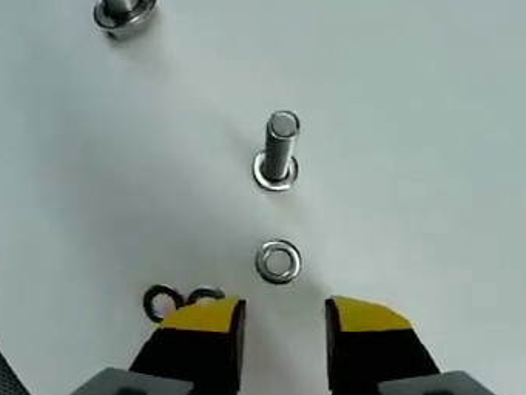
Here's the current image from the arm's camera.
Give me the width of the small washer at <278, 258>, please. Answer in centimeters. Just the number.
=> 1.9
